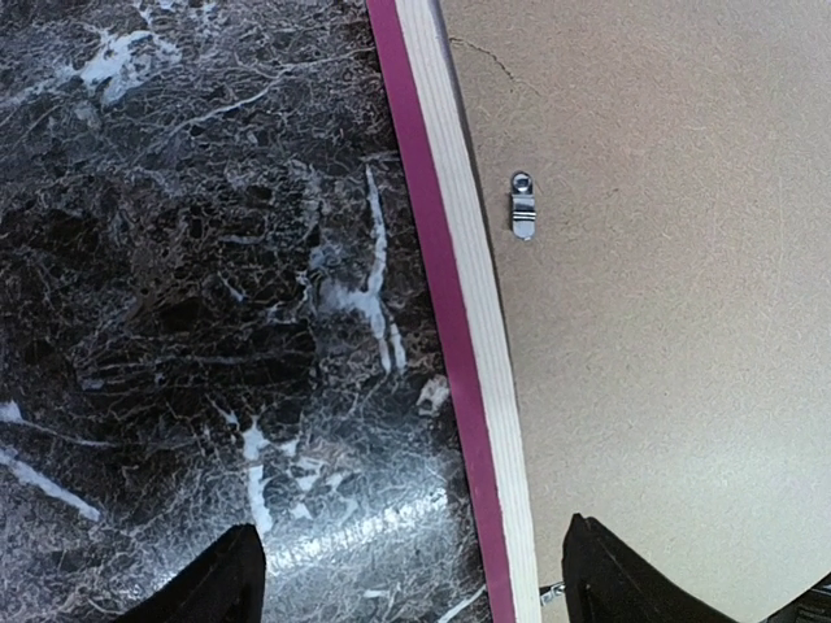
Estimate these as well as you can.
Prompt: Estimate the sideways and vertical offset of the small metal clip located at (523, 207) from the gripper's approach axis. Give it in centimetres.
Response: right 4.6 cm, then up 5.6 cm

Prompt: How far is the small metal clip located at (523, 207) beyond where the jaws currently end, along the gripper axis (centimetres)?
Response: 11.4 cm

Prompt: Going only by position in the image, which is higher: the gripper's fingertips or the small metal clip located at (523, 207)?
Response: the small metal clip located at (523, 207)

